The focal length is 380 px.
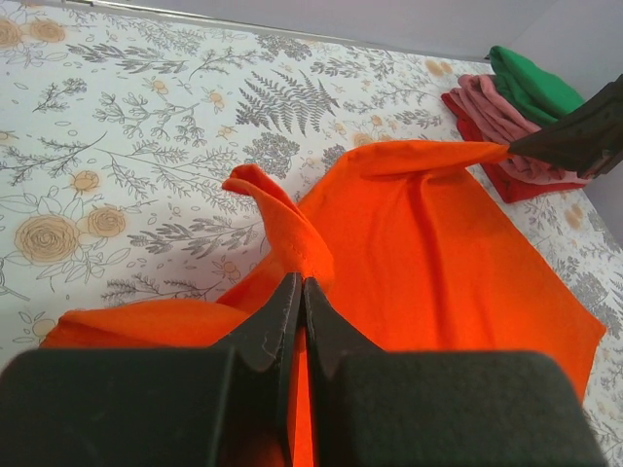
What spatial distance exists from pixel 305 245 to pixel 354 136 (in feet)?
1.135

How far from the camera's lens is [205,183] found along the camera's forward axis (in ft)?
1.165

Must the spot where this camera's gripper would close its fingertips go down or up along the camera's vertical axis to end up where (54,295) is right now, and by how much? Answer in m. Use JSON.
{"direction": "down", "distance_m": 0.022}

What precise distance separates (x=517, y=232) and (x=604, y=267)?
0.728 ft

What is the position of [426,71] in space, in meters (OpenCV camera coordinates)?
(0.209, -0.281, 0.644)

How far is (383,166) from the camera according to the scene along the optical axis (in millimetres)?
451

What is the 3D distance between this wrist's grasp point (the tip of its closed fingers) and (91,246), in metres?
0.210

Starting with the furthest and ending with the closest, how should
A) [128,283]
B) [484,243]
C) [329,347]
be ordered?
[484,243] → [128,283] → [329,347]

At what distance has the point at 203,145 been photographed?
372 mm

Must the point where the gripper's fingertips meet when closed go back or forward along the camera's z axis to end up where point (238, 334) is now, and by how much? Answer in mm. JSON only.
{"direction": "back", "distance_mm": 63}

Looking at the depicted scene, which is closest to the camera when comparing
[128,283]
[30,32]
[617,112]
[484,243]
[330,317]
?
[330,317]

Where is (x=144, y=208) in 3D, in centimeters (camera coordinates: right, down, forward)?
(-13.3, -2.4, 31.7)

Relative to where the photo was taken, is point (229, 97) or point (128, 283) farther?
point (229, 97)

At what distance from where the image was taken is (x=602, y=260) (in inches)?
25.12

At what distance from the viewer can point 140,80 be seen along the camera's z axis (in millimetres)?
372

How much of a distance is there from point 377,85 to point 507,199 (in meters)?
0.261

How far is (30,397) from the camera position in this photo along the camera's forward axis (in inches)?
1.21

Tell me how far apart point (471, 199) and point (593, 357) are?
26.2cm

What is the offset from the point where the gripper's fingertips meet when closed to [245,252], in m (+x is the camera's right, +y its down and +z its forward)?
(-0.051, -0.004, 0.193)

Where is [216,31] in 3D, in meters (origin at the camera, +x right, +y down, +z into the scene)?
(-0.104, -0.245, 0.451)

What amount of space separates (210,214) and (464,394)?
1.078ft

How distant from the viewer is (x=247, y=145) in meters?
0.397

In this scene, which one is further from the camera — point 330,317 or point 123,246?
point 123,246

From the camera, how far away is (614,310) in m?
0.589

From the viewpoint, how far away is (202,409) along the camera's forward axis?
0.030 metres

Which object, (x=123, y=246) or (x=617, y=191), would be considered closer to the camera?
(x=123, y=246)

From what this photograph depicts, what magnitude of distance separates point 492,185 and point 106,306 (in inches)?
21.46
